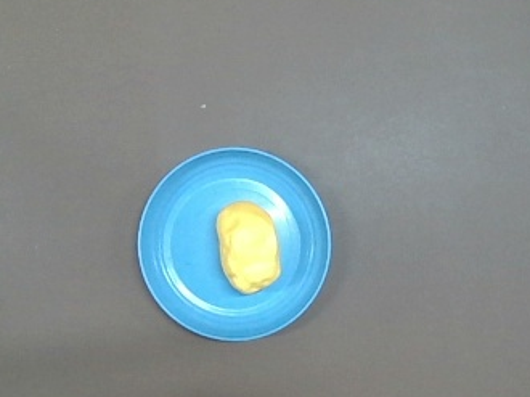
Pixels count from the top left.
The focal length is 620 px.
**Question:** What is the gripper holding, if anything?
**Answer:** nothing visible; no gripper in view

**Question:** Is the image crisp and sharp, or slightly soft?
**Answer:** slightly soft

**Question:** Please tell me the depth of the potato at (248,246) as seen from the camera. Tell me briefly.
**Answer:** About 0.605 m from the camera.

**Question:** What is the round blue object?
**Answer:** a plate

**Question:** Wider than 0.04 m? I mean the potato at (248,246).
**Answer:** Yes

